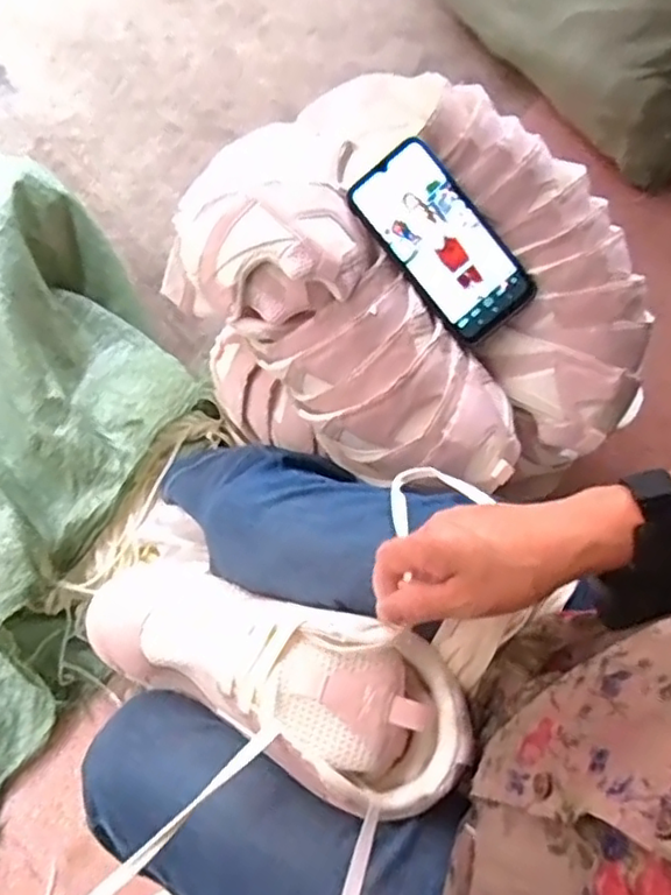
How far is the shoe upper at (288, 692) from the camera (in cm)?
45.0
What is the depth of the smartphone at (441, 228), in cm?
57.8
